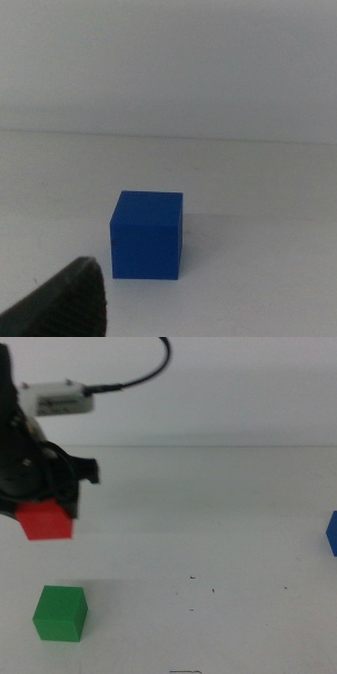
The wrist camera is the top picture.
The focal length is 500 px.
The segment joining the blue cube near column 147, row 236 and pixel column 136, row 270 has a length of 3.4 cm.
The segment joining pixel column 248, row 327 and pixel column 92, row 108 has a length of 39.6 cm.
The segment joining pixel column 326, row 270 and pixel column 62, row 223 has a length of 23.9 cm.
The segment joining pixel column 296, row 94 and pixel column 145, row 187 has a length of 23.5 cm.
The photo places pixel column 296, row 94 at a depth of 62.5 cm.
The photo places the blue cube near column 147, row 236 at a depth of 37.9 cm.
